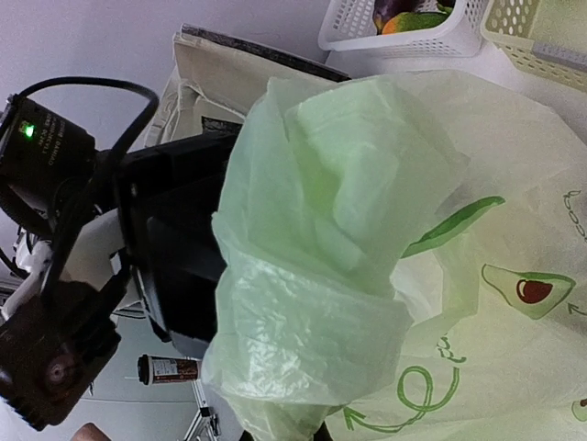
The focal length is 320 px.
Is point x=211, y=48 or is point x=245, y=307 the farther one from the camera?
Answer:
Point x=211, y=48
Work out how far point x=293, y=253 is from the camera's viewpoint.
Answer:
0.073 m
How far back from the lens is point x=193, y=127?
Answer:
0.353 m
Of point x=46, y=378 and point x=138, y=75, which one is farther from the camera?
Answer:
Point x=138, y=75
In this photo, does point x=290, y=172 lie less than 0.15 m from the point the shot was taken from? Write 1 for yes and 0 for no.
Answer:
1
